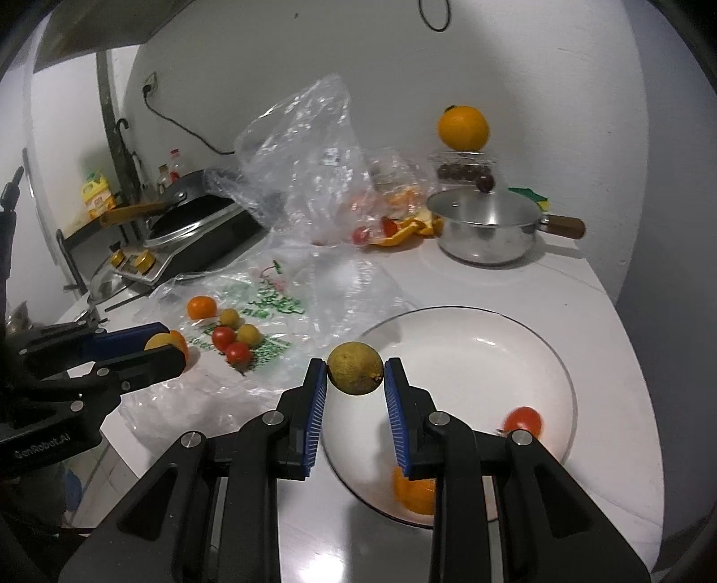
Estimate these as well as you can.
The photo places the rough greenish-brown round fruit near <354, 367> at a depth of 11.4 cm.
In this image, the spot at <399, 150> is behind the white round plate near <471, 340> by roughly 34.8 cm.
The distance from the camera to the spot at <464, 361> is 21.3 cm.
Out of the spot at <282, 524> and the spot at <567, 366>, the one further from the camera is the spot at <567, 366>.
